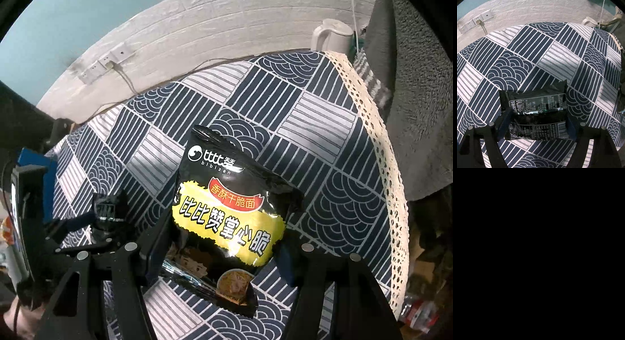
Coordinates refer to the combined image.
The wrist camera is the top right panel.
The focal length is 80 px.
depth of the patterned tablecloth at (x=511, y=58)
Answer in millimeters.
Its depth is about 139 mm.
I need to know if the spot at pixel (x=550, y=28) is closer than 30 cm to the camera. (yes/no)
Yes
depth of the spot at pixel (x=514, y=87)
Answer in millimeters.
About 131 mm.
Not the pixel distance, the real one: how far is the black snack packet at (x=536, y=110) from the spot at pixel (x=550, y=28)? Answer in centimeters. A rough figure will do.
Approximately 17 cm.
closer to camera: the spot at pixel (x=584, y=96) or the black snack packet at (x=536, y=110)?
The black snack packet at (x=536, y=110), it seems.
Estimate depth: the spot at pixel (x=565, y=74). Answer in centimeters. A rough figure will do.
15 cm.
